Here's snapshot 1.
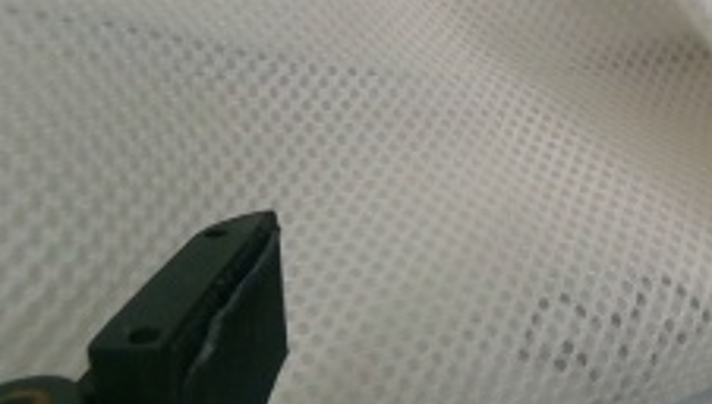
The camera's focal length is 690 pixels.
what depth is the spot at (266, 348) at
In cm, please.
Estimated at 9.1 cm.
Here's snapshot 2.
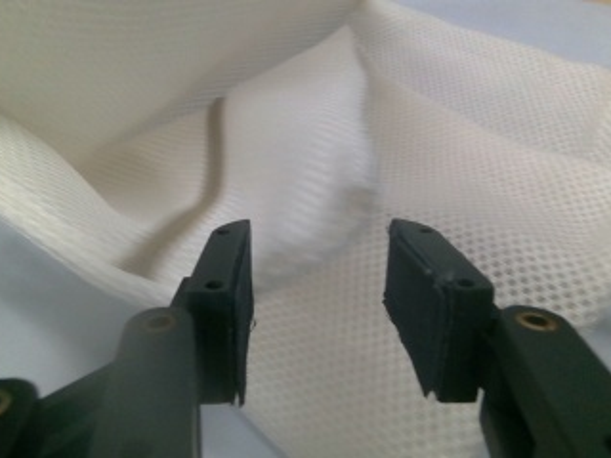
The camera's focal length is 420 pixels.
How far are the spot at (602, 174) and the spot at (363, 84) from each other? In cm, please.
Looks like 13.0 cm.
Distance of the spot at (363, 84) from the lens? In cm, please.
It's 24.7 cm away.
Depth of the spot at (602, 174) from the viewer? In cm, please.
Looks like 20.5 cm.
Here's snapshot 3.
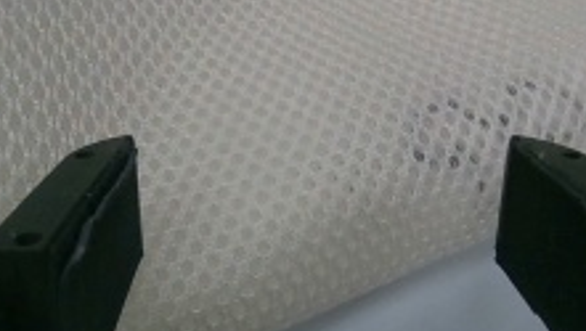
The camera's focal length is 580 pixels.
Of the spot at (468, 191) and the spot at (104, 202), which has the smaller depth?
That's the spot at (104, 202).
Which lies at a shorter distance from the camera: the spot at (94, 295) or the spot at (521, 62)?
The spot at (94, 295), it seems.
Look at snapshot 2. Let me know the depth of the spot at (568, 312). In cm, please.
15.9 cm from the camera.
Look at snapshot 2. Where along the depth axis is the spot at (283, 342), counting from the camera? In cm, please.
17.6 cm or so.
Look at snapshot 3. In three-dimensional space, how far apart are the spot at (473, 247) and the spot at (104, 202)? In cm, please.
Roughly 8.9 cm.
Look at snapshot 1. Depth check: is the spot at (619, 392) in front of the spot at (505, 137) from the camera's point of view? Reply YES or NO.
YES
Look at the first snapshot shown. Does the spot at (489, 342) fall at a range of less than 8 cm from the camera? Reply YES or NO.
NO
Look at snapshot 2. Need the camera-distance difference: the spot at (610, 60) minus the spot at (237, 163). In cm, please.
About 3.9 cm.
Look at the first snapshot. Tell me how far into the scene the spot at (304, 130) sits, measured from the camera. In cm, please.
I'd estimate 18.3 cm.
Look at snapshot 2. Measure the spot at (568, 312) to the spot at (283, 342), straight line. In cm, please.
approx 11.0 cm
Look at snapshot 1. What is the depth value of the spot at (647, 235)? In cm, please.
Looks like 17.1 cm.
